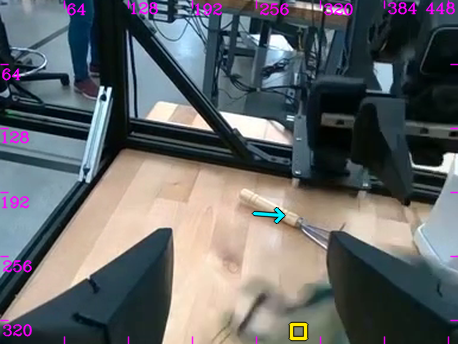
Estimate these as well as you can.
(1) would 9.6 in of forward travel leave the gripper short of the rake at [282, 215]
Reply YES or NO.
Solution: YES
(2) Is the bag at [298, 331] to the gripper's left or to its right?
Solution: right
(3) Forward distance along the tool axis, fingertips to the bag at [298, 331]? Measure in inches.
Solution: 9.3 in
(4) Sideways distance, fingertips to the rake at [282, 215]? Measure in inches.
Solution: 3.1 in to the right
